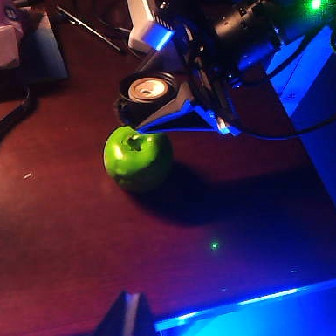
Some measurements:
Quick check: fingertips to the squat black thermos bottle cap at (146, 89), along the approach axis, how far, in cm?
31 cm.
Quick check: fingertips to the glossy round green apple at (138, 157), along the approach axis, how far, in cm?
31 cm.
